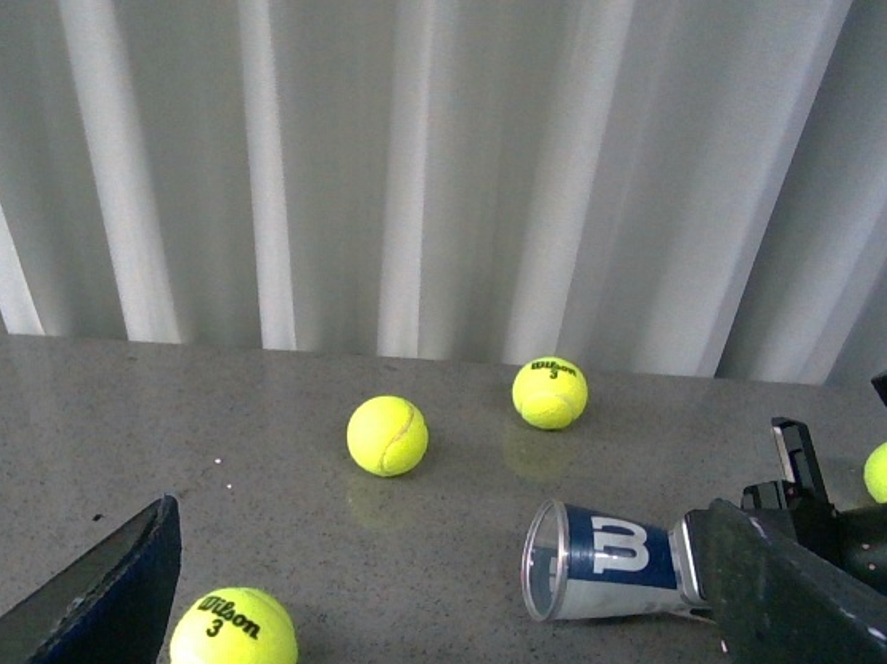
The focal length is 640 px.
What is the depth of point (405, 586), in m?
0.43
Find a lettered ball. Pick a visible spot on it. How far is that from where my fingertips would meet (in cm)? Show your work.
Where the fingertips would meet: at (432, 525), depth ≈ 10.2 cm
Lettered ball: at (548, 389), depth ≈ 58.0 cm
Ahead = object depth - fingertip depth = 58.0 - 10.2 = 47.8 cm
Right of the fingertips ≈ 14.8 cm
Down from the fingertips ≈ -2.4 cm
Total distance = √(ahead² + right² + down²) = √(47.8² + 14.8² + (-2.4)²) = 50.1 cm
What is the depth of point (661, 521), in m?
0.51
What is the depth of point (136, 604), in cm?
8.4
